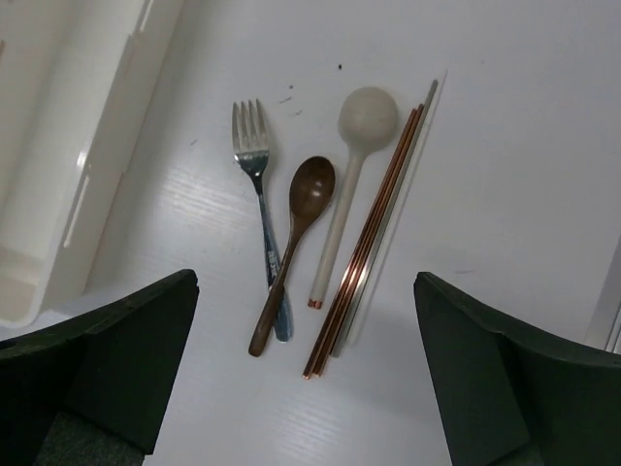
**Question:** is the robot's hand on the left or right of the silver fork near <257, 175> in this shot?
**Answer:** Right

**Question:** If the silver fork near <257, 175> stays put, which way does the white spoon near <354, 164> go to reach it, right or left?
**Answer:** Left

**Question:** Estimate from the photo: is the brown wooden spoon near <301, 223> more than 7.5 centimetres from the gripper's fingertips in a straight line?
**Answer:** Yes

